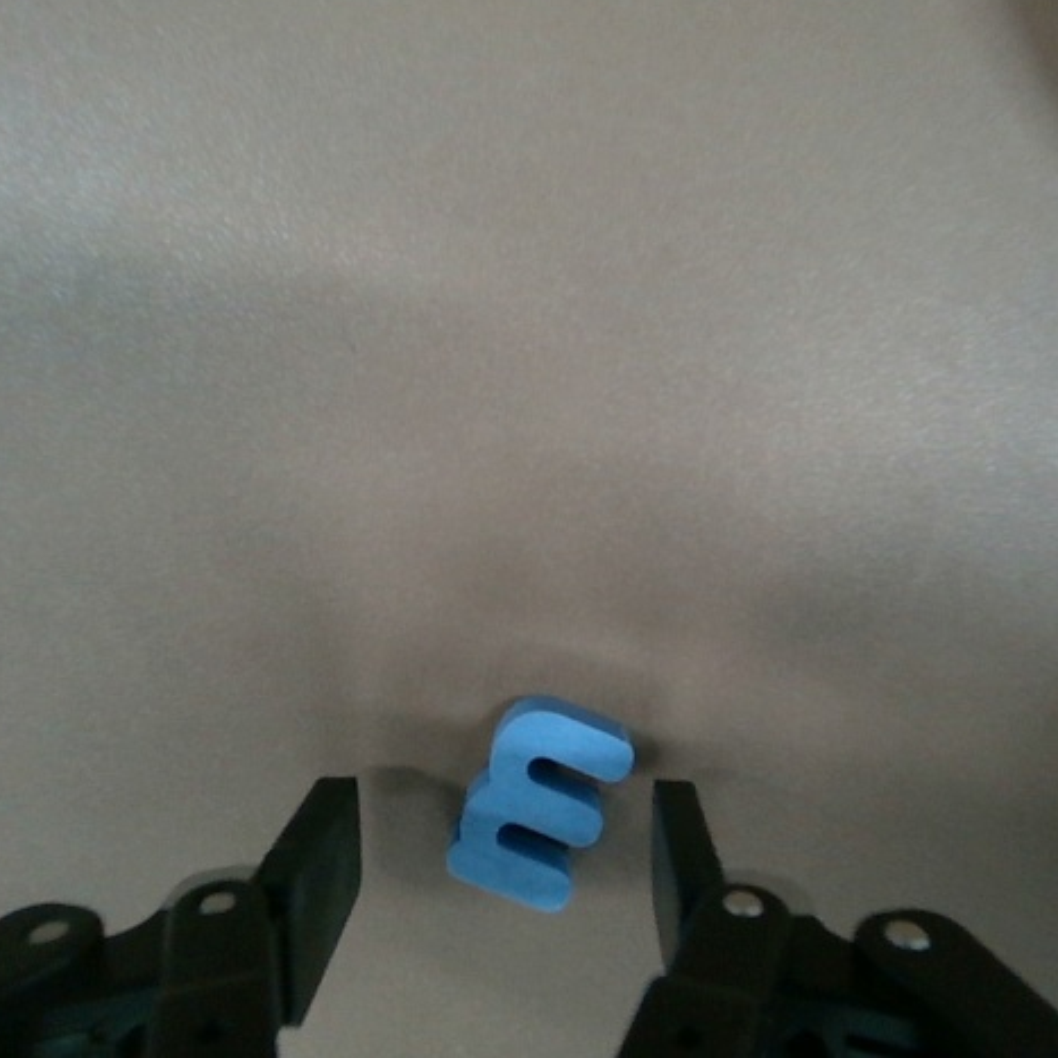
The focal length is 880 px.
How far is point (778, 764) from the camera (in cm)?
16.2
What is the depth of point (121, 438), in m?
0.151
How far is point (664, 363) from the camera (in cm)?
15.0
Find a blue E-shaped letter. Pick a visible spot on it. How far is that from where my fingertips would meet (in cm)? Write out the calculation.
Where the fingertips would meet: pixel (502, 856), depth ~ 16.4 cm
Blue E-shaped letter: pixel (538, 807), depth ~ 15.5 cm
Forward = object depth - fingertip depth = 15.5 - 16.4 = -0.9 cm
Right of the fingertips ~ 0.7 cm
Down from the fingertips ~ -1.2 cm
Distance = sqrt(forward**2 + right**2 + down**2) = sqrt((-0.9)**2 + 0.7**2 + (-1.2)**2) = 1.7 cm
